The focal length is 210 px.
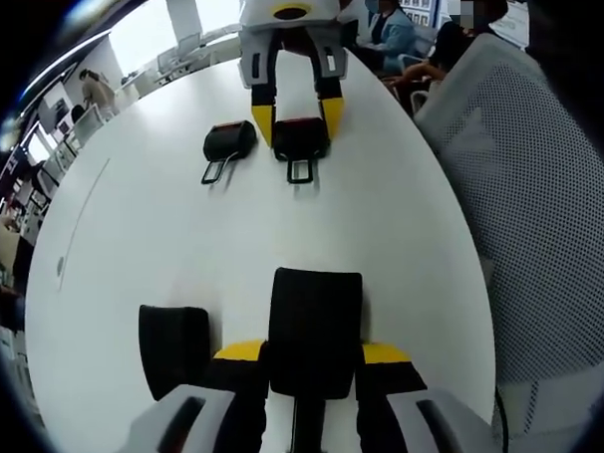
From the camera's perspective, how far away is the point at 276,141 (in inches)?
7.71

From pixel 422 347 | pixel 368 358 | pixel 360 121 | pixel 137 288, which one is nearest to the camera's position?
pixel 368 358

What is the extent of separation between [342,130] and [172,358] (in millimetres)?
267

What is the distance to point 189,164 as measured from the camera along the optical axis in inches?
8.75

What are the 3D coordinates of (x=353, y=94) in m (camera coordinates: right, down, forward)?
(0.078, -0.210, 0.279)

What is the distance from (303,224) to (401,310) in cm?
9.9

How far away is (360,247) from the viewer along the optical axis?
0.155 m

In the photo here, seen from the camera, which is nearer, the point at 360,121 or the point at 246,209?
the point at 246,209

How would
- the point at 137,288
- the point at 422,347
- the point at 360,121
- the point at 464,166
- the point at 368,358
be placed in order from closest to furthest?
the point at 368,358 → the point at 422,347 → the point at 137,288 → the point at 464,166 → the point at 360,121

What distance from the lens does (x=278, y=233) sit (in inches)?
6.54

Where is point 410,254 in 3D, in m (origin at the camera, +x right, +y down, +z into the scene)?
(0.084, 0.021, 0.148)

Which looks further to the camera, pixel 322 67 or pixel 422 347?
pixel 322 67

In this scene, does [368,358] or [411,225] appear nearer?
[368,358]

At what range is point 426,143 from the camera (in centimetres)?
21.2

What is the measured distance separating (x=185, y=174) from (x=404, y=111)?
30.5 centimetres

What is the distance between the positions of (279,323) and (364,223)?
103 millimetres

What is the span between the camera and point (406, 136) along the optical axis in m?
0.219

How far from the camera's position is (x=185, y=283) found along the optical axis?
0.151 metres

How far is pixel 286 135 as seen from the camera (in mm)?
193

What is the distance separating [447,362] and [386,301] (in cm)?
7.3

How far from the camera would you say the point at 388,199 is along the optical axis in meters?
0.174

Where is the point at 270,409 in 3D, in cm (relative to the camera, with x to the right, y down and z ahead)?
(-2.3, 12.2, 10.2)

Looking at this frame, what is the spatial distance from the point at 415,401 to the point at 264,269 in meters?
0.129
